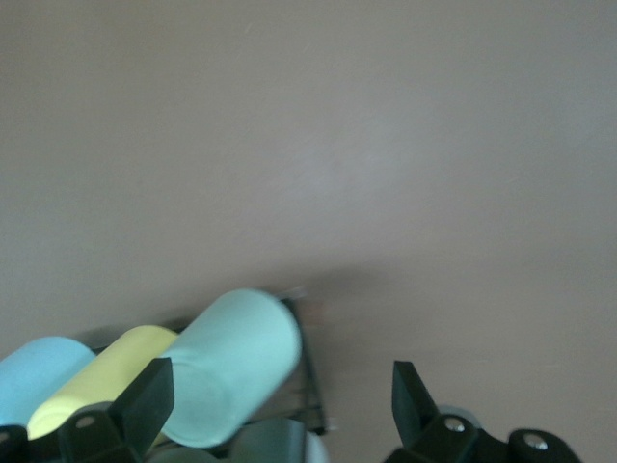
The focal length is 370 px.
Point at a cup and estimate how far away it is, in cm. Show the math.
Location: (236, 352)
Edge pixels: (185, 331), (261, 404)
Size in pixels = √((261 − 185)² + (404 − 331)²) = 105 px
True size ≈ 6.3 cm
Depth = focal length × true size / size in pixels = 370 × 6.3 / 105 = 22.2 cm
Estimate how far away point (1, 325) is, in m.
0.359
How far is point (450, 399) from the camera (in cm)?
36.1
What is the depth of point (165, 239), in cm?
35.6
